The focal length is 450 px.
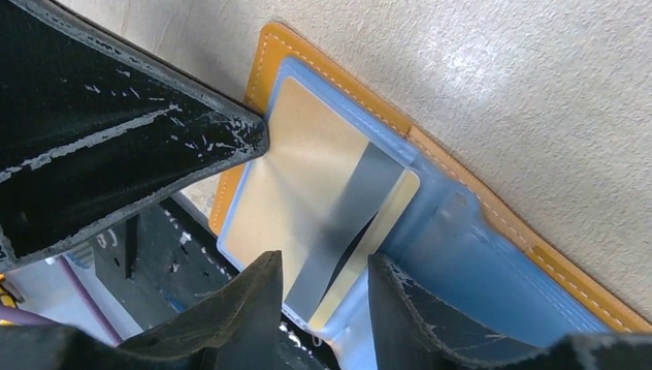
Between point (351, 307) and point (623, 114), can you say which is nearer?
point (623, 114)

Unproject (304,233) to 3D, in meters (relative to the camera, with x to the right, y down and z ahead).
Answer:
(-0.008, 0.017, 0.162)

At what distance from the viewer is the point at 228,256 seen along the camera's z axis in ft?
0.673

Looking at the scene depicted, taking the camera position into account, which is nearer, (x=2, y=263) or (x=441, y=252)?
(x=2, y=263)

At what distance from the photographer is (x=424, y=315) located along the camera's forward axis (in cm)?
8.7

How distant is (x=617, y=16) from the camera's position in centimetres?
8.6

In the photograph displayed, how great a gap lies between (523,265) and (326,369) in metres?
0.114

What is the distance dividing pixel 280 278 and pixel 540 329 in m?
0.073

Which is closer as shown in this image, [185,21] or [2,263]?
[2,263]

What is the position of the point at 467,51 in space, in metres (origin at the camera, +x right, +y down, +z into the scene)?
(0.034, -0.032, 0.107)

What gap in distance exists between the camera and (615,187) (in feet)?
0.323

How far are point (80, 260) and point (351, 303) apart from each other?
0.909 feet

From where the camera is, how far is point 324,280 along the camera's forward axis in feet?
0.542

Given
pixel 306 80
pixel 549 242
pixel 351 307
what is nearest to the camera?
pixel 549 242

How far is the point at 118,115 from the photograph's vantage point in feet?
0.393

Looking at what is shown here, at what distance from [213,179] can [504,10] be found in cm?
14.0

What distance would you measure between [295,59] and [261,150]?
0.105ft

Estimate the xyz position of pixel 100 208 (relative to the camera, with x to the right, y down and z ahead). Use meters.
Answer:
(-0.061, 0.006, 0.122)

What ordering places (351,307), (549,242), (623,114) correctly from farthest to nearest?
(351,307) > (549,242) > (623,114)

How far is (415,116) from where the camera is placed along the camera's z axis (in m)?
0.123

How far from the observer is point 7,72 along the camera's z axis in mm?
101

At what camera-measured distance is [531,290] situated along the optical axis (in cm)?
11.4

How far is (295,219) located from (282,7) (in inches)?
2.81
